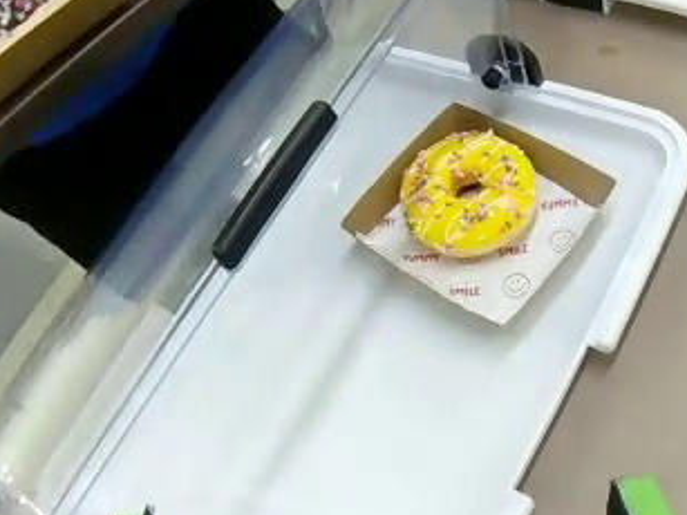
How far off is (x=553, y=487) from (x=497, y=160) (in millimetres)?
219

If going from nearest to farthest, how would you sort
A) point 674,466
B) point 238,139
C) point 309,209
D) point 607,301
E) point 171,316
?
point 171,316
point 238,139
point 674,466
point 607,301
point 309,209

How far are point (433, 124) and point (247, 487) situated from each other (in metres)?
0.283

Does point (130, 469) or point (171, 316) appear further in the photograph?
point (130, 469)

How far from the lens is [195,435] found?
0.538 m

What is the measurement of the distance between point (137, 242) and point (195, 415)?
7.26 inches

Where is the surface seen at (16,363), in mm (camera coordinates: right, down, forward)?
(-793, 256, 1849)

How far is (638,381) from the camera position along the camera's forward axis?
1.540 feet

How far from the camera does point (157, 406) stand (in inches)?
22.05

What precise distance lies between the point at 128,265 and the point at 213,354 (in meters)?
0.184

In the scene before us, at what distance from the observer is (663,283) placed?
1.625ft

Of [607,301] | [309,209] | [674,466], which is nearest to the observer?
[674,466]

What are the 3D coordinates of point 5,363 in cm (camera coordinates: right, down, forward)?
(-82.9, 25.8, 186.1)

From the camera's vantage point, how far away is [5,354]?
6.174 feet

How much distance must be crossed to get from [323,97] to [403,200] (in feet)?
0.542

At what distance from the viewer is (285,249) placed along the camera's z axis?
0.592 metres

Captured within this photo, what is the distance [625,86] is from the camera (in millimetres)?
581

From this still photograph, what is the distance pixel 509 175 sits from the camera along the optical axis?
530mm

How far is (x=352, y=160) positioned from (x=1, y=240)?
174.9cm

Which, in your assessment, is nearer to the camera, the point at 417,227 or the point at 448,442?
the point at 448,442

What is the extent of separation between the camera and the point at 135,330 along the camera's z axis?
14.23 inches

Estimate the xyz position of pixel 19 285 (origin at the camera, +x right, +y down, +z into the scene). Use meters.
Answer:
(-0.839, 0.070, 1.982)

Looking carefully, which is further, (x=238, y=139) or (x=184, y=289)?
(x=238, y=139)
